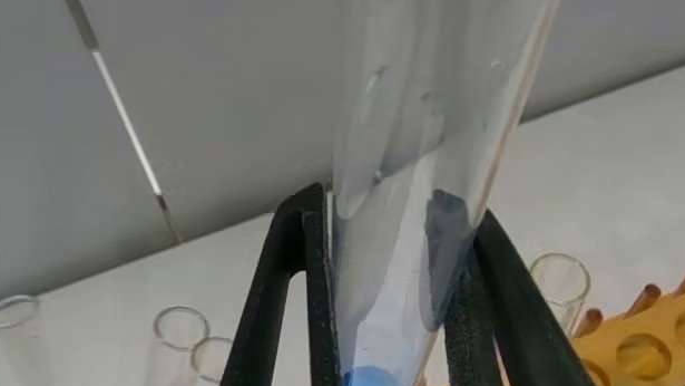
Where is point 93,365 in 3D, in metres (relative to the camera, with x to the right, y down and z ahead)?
(-0.145, 0.100, 0.407)

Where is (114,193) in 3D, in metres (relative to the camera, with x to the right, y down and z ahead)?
(-0.132, 0.001, 0.411)

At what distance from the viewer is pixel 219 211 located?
1.507ft

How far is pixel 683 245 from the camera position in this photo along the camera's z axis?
43.0 cm

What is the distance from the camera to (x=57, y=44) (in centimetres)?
32.6

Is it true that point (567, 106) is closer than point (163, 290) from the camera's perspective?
No

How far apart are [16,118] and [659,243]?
1.196 ft

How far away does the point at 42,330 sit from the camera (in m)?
0.423

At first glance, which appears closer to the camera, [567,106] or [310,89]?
[310,89]

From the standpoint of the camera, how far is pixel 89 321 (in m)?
0.425

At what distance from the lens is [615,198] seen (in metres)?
0.454

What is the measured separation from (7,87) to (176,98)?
0.269 ft

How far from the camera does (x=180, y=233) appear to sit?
460mm

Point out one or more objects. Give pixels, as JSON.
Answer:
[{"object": "tube", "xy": [420, 205]}]

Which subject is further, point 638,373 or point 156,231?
point 156,231

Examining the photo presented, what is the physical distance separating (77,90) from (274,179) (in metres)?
0.142

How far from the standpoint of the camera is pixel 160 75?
0.361 m

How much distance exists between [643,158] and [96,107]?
338 mm
